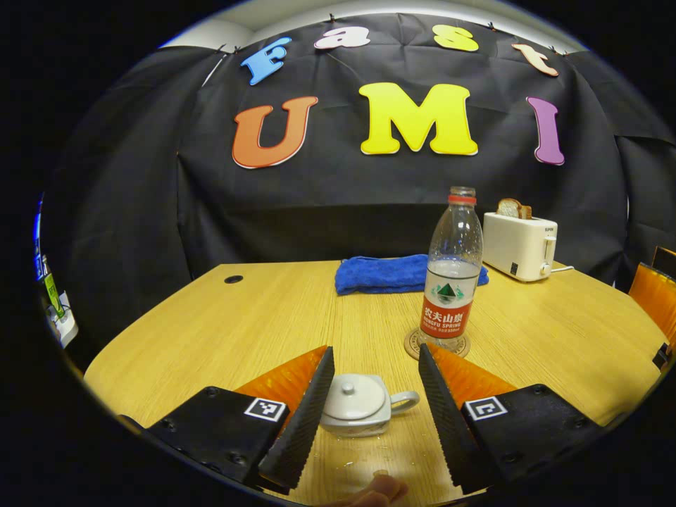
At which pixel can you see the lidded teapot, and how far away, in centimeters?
(362, 404), 11.3 centimeters

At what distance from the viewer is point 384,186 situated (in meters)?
0.559

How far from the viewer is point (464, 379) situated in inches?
3.27

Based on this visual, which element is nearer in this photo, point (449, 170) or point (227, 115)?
point (449, 170)

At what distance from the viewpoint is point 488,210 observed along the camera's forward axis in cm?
50.6

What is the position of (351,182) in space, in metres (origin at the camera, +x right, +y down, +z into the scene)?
(0.031, -0.219, 0.575)

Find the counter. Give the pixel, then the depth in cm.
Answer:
(227, 331), 30.9 cm

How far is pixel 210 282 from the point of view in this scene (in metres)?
0.527

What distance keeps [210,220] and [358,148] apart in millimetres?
548

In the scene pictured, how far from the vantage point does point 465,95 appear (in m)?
0.422

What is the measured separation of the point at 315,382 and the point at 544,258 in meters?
0.506

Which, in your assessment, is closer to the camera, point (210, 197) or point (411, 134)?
point (411, 134)

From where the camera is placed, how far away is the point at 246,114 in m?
0.588

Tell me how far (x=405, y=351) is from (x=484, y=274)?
287 mm

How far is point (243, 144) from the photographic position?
0.606m

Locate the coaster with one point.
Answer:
(459,348)

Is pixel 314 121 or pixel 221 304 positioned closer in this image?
pixel 221 304

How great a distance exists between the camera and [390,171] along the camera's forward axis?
0.549m

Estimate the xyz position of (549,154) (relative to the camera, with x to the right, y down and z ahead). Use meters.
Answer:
(0.618, -0.360, 0.375)

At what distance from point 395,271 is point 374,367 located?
256mm
